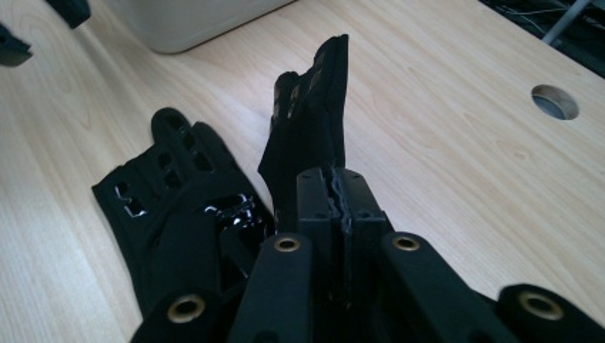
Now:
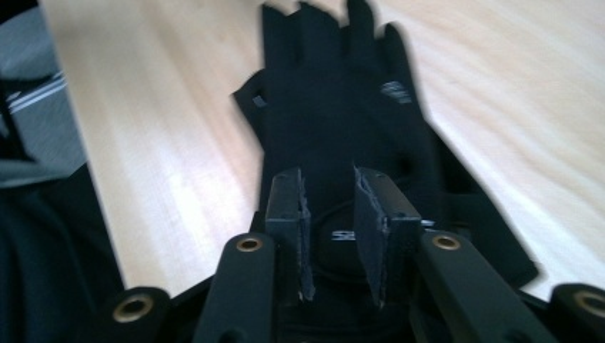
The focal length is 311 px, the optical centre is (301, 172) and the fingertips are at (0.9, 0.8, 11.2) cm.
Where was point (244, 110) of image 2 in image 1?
[102, 205]
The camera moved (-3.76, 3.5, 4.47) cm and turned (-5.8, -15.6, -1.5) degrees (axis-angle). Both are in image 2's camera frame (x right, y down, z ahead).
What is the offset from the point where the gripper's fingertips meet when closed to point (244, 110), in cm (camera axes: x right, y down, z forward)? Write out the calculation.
In image 1: (102, 205)
Lens distortion: small
With the camera's turn undone = (102, 205) rotated by (5.8, 15.6, 1.5) degrees = (206, 168)
Parallax in y = 168 − 110 = 58 px
Pixels from centre = 168 − 172 = -4 px
Depth = (focal length × move down − pixels from centre × move ahead) ÷ parallax = (311 × 3.5 − (-4) × 4.47) ÷ 58 = (1088.5 − (-17.88)) ÷ 58 = 1106.38 ÷ 58 = 19.1 cm
Right of the camera = (x − centre x) × depth ÷ focal length = (244 − 301) × 19.1 ÷ 311 = -3.5 cm
Down from the camera = (y − centre y) × depth ÷ focal length = (110 − 172) × 19.1 ÷ 311 = -3.8 cm
From the fingertips = (right, down, depth) − fingertips = (-3.5, -3.8, 19.1) − (0.9, 0.8, 11.2) = (-4.4, -4.6, 7.9) cm
If I closed now, would that point be between the fingertips? no
